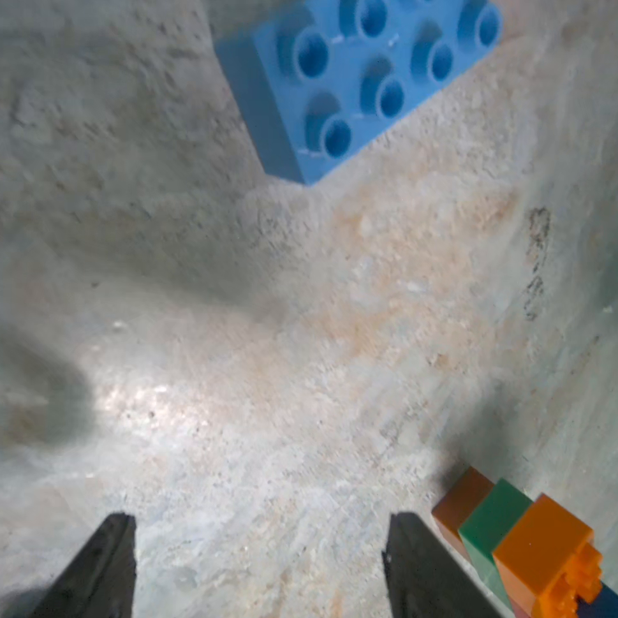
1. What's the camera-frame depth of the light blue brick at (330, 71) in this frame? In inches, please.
3.5
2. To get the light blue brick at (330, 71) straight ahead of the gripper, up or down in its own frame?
up
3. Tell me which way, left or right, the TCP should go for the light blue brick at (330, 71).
right
